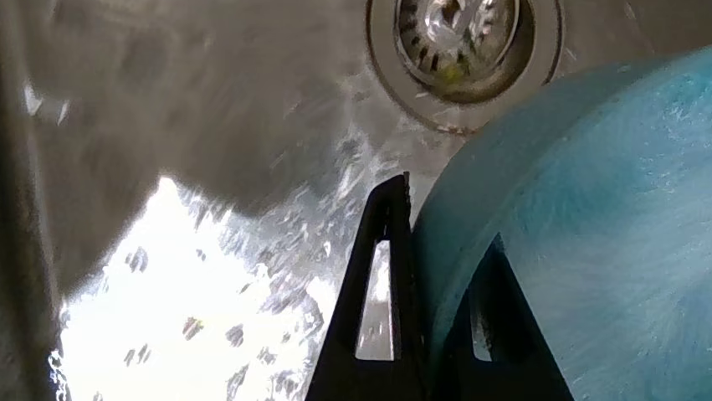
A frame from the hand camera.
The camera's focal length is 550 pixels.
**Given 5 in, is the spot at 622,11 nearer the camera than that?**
No

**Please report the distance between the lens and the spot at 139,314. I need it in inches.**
I'd estimate 10.6 in.

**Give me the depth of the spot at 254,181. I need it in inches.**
It's about 10.9 in away.

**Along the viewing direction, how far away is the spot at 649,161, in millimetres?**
That's 136 mm.

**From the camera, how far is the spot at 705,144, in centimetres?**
13.4 cm, roughly.

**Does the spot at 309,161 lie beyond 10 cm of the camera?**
Yes

